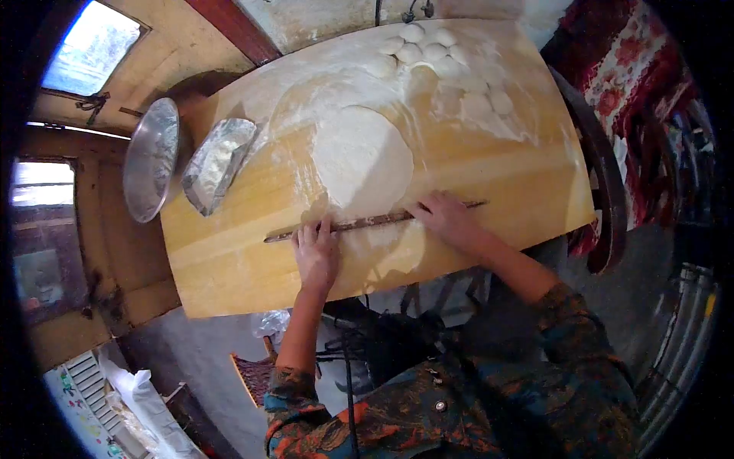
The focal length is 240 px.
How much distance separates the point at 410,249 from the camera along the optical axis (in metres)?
0.448

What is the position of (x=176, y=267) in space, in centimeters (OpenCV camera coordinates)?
(-56.2, 11.2, 50.8)

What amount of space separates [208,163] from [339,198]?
13.06 inches

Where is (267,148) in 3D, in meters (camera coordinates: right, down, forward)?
(-0.221, -0.176, 0.460)

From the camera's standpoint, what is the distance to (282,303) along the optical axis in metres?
0.484

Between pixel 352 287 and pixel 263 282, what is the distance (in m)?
0.202

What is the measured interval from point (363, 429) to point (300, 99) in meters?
0.581

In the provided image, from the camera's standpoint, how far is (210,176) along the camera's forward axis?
0.456 meters

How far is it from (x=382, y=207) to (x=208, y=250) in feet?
1.439

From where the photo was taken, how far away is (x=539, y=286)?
0.989 feet

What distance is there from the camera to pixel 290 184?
461 millimetres

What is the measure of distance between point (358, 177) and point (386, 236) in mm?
125

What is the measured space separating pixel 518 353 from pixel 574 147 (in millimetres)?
496

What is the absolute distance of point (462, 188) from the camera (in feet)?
1.424

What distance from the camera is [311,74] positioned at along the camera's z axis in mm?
439

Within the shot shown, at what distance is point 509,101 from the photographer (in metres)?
0.402

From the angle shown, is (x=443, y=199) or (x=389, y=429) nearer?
(x=389, y=429)

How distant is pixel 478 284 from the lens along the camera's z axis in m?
0.868

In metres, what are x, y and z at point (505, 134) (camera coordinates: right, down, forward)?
(0.290, -0.200, 0.410)
